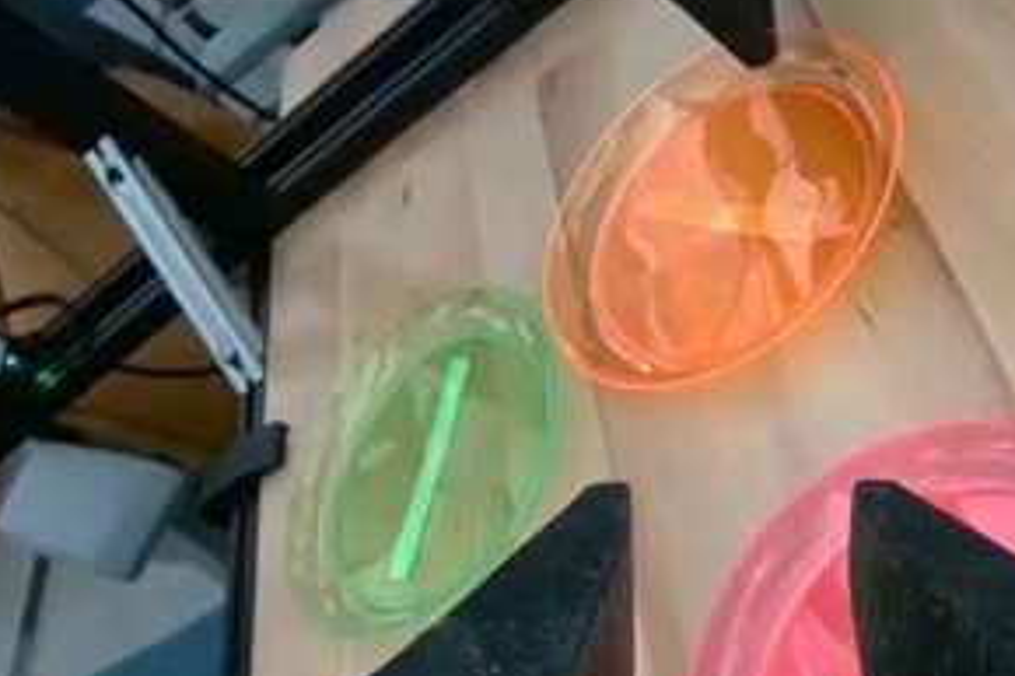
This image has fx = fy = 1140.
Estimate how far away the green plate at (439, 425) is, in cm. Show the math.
Actual size ~ 15.5 cm
Opposite edges: (360, 635), (498, 291)
Size in the image = sqrt((498 - 360)**2 + (635 - 291)**2) = 371 px
Distance = focal length * actual size / size in the image = 1140 * 15.5 / 371 = 47.6 cm
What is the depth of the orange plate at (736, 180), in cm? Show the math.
Actual size ~ 16.1 cm
Opposite edges: (560, 343), (883, 73)
Size in the image = sqrt((883 - 560)**2 + (343 - 73)**2) = 421 px
Distance = focal length * actual size / size in the image = 1140 * 16.1 / 421 = 43.6 cm
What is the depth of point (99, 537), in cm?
91.6
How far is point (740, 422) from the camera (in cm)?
38.2
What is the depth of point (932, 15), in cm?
41.9
